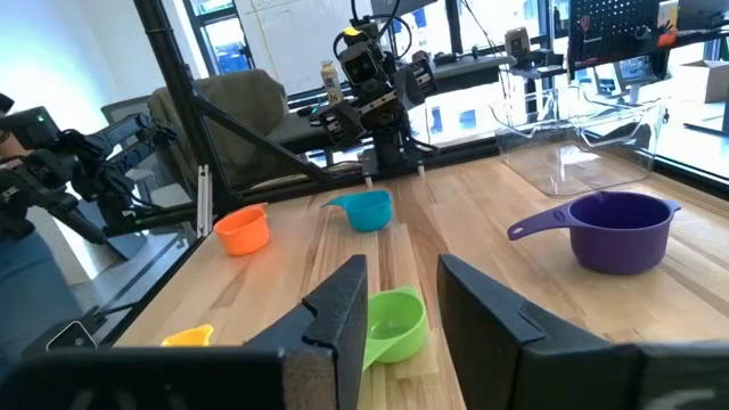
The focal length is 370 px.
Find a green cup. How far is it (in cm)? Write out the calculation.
Position in the image: (395, 308)
Edge pixels: (393, 362), (399, 288)
Apparent size = √((399 − 393)² + (362 − 288)²) = 74 px
True size ≈ 6.7 cm
Distance from the camera = focal length × true size ÷ apparent size = 370 × 6.7 ÷ 74 = 33.5 cm
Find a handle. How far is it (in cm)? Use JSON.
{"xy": [555, 218], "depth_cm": 36.9}
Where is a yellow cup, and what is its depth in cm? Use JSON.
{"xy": [190, 337], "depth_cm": 36.8}
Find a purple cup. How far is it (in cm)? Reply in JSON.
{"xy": [621, 239], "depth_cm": 33.0}
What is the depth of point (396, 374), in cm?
30.4
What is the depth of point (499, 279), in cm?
38.8
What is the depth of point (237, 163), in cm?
148.8
